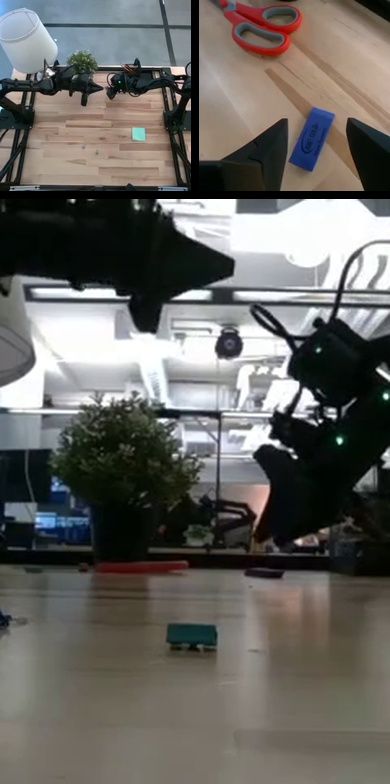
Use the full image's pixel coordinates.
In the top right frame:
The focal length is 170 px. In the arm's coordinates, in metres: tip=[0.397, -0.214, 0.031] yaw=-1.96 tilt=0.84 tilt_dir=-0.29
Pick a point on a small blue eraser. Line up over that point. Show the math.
Small blue eraser: pixel (312, 139)
Going straight down, the gripper lands at: (320, 137)
Offset right in the image ≈ -0.007 m
Offset up in the image ≈ -0.002 m
Image right, in the arm's axes = (cos(yaw), sin(yaw)) = (cos(-1.96), sin(-1.96)) = (-0.379, -0.925)
Image up, in the arm's axes = (-sin(yaw), cos(yaw)) = (0.925, -0.379)
Move = offset right × image right + offset up × image up = -0.007 × (-0.379, -0.925) + (-0.002) × (0.925, -0.379) = (0.001, 0.007) m
Target = tip + move = (0.397, -0.214) + (0.001, 0.007) = (0.398, -0.207) m
Length of the move = √(0.001² + 0.007²) = 0.007 m
Lined up already (within 0.02 m)? 0.007 < 0.02, so yes
